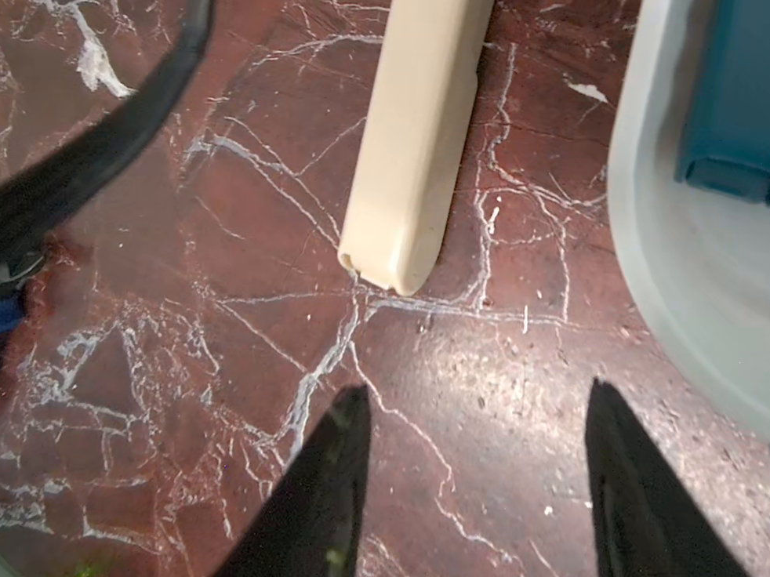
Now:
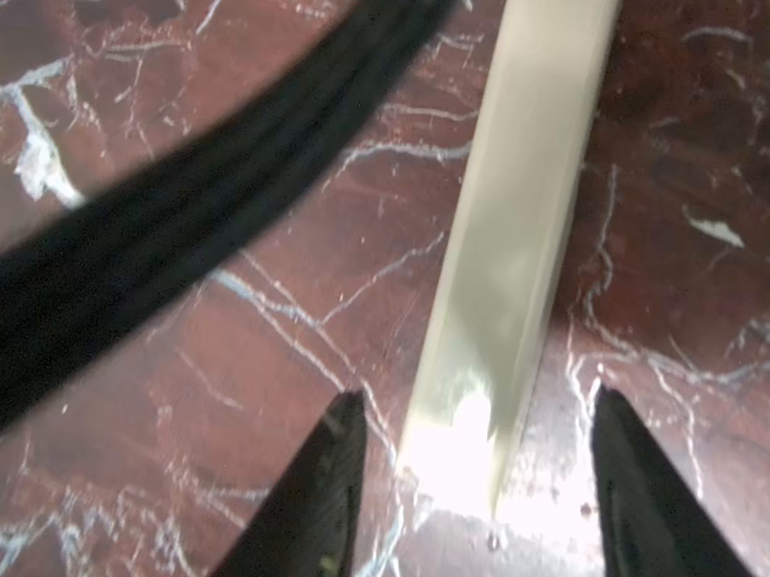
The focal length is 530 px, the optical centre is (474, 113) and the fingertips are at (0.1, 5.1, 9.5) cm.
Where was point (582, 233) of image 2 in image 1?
[488, 98]
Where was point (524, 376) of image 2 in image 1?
[427, 219]
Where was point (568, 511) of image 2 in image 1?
[474, 302]
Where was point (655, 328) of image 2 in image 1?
[539, 167]
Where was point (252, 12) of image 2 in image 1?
out of view
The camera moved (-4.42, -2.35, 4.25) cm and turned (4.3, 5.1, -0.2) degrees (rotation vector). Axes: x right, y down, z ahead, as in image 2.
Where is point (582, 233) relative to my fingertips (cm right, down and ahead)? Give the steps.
Same point in image 1: (488, 98)
Lens distortion: small
Corrected for the turn = (488, 98) rotated by (-4.3, -5.1, 0.2) degrees = (441, 138)
Shift in x = 441 − 582 = -141 px
Pixels from centre = 441 − 474 = -33 px
Depth = (focal length × move right − pixels from centre × move ahead) ÷ shift = (530 × (-4.42) − (-33) × 4.25) ÷ (-141) = (-2342.6 − (-140.25)) ÷ (-141) = -2202.35 ÷ (-141) = 15.6 cm
Right of the camera ≈ 3.2 cm
Down from the camera ≈ 3.3 cm
Offset = (right, down, depth) − fingertips = (3.2, 3.3, 15.6) − (0.1, 5.1, 9.5) = (3.1, -1.8, 6.1) cm
Is that point where the fingertips would close? no
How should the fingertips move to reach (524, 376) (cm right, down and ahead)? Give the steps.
Same point in image 1: (427, 219)
Lens distortion: small
Corrected for the turn = (427, 219) rotated by (-4.3, -5.1, 0.2) degrees = (377, 262)
Shift in x = 377 − 524 = -147 px
Pixels from centre = 377 − 474 = -97 px
Depth = (focal length × move right − pixels from centre × move ahead) ÷ shift = (530 × (-4.42) − (-97) × 4.25) ÷ (-147) = (-2342.6 − (-412.25)) ÷ (-147) = -1930.35 ÷ (-147) = 13.1 cm
Right of the camera ≈ 1.2 cm
Down from the camera ≈ 6.1 cm
Offset = (right, down, depth) − fingertips = (1.2, 6.1, 13.1) − (0.1, 5.1, 9.5) = (1.1, 1.0, 3.6) cm
Is that point where the fingertips would close? no
